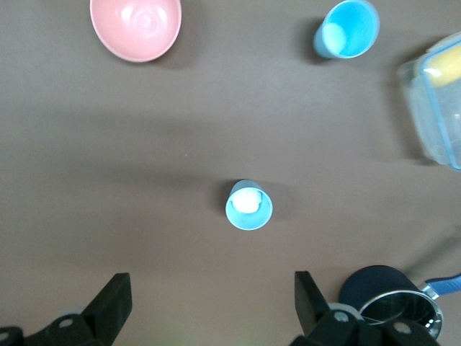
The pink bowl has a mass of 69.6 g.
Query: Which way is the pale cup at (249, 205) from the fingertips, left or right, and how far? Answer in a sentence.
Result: To be in line with the pale cup at (249, 205), the fingertips should slide 4.6 cm right.
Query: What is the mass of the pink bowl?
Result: The pink bowl has a mass of 69.6 g.
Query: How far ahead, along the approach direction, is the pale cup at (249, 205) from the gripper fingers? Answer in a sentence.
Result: The forward offset of the pale cup at (249, 205) from the gripper's fingertips along the gripper's axis is 35.2 cm.
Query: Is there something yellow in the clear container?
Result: Yes, there is something yellow in the clear container.
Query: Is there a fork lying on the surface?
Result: No, there is no fork on the surface.
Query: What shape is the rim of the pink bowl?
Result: The rim of the pink bowl is round.
